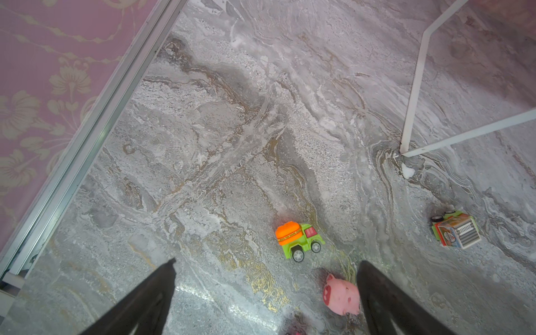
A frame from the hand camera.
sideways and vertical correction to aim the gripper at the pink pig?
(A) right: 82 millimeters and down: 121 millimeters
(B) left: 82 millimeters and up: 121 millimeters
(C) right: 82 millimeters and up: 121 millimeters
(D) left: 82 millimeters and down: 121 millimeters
A
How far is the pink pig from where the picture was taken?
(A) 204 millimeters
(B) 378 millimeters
A
